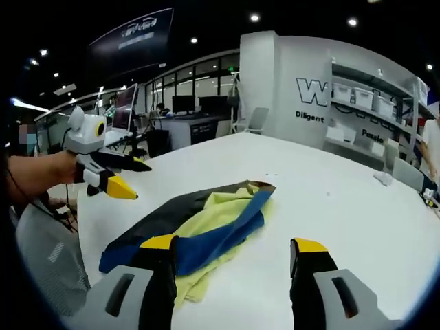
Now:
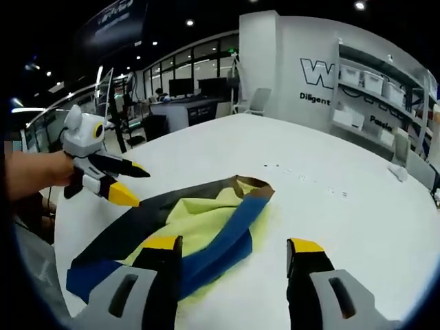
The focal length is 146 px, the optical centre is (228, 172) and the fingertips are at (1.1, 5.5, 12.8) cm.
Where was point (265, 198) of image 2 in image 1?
[269, 192]
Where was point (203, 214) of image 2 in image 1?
[225, 203]
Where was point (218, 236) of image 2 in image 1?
[234, 222]
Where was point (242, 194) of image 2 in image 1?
[252, 193]
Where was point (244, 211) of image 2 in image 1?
[254, 202]
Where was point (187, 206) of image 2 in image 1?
[215, 198]
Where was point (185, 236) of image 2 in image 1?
[211, 221]
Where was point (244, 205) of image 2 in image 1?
[254, 198]
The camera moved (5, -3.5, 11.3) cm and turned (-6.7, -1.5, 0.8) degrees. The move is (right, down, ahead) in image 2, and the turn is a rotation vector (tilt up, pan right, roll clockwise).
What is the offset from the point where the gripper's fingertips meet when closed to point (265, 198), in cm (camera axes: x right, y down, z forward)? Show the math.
In image 1: (269, 192)
Lens distortion: small
Without the rotation = (269, 192) rotated by (6.7, 1.5, -0.8) degrees = (273, 174)
Disparity in y = 174 - 198 = -24 px
Pixels from centre = 174 - 172 = 2 px
Depth = (focal length * move down - pixels from centre * move ahead) / disparity = (146 * (-3.5) - 2 * 11.3) / (-24) = (-511 - 22.6) / (-24) = -533.6 / (-24) = 22.2 cm
Right of the camera ~ 5.9 cm
Down from the camera ~ 4.2 cm
From the fingertips = (right, down, depth) - fingertips = (5.9, 4.2, 22.2) - (1.1, 5.5, 12.8) = (4.8, -1.3, 9.4) cm
Is that point where the fingertips would close? no
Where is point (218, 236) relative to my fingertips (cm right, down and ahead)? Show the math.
In image 1: (234, 222)
Lens distortion: too large to triangulate
Depth ~ 17.3 cm
Right of the camera ~ -1.2 cm
Down from the camera ~ 8.3 cm
From the fingertips = (right, down, depth) - fingertips = (-1.2, 8.3, 17.3) - (1.1, 5.5, 12.8) = (-2.3, 2.8, 4.5) cm
Is that point where the fingertips would close? no
